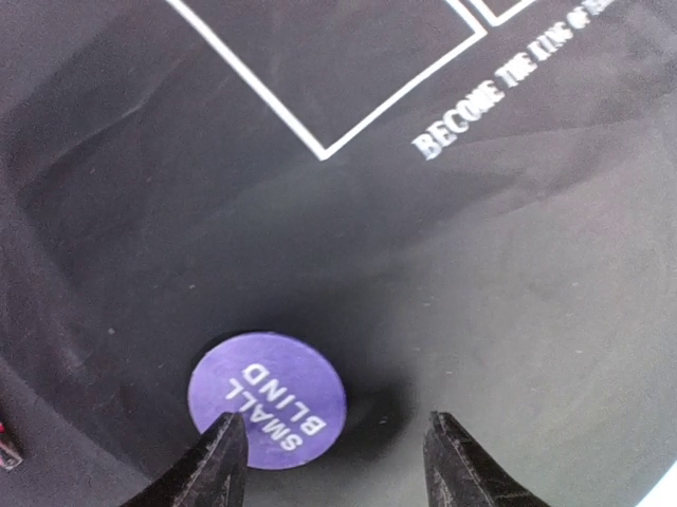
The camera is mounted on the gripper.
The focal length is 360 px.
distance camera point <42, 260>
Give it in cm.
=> It's 9.2 cm away.
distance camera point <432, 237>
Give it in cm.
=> It's 10.0 cm away.
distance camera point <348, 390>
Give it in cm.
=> It's 10.2 cm away.
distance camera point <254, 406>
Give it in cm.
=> It's 9.6 cm away.
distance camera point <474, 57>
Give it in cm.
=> It's 9.7 cm away.
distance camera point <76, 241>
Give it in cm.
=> It's 9.3 cm away.
